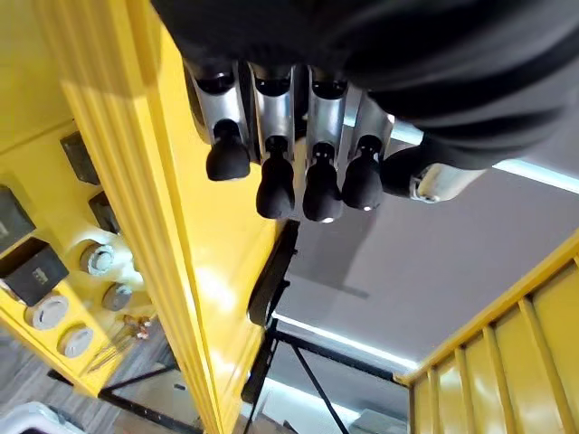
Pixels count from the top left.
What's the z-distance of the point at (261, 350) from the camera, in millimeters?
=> Approximately 982 millimeters.
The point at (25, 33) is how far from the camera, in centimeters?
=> Approximately 43.7 centimeters.
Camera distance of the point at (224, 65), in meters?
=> Approximately 0.088 meters.
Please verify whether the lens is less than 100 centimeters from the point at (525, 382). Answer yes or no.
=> Yes.
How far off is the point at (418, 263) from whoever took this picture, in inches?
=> Approximately 44.9 inches.
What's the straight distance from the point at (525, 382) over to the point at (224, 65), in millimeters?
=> Approximately 912 millimeters.
